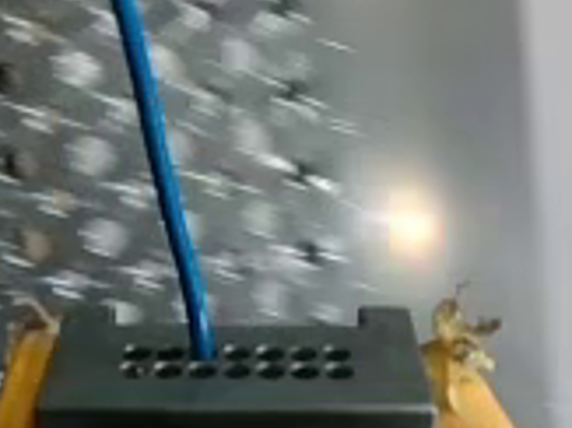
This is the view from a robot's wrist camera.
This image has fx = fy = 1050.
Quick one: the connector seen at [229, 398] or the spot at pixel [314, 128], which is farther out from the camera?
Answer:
Probably the spot at pixel [314, 128].
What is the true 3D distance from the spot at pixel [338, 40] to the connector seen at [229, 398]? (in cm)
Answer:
It's about 18.1 cm.
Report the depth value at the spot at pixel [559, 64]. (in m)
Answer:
0.296 m from the camera.
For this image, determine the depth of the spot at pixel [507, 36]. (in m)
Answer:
0.287 m from the camera.
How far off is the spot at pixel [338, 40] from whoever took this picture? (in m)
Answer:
The spot at pixel [338, 40] sits about 0.277 m away.
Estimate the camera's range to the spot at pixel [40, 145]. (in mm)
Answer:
Depth: 263 mm.
